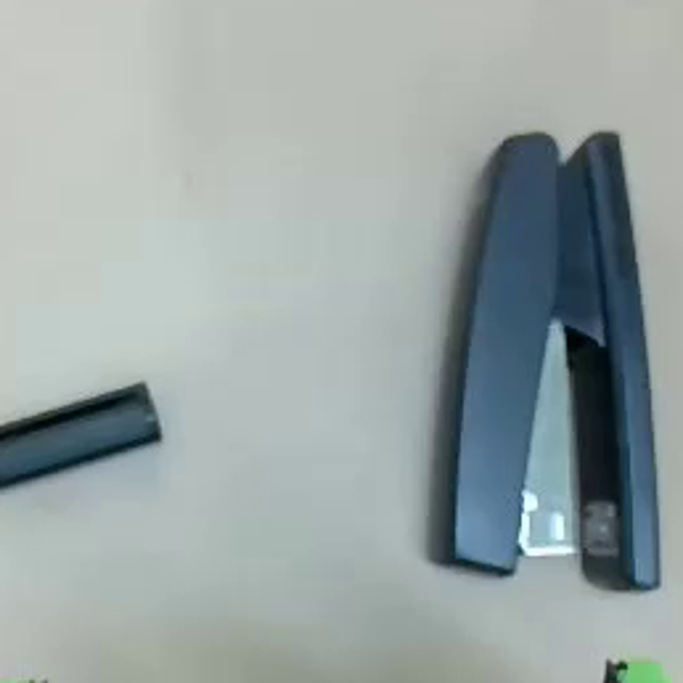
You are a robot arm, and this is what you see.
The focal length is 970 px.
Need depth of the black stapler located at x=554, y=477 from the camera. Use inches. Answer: 9.5 in
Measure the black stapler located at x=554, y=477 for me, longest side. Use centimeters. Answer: 10.7 cm
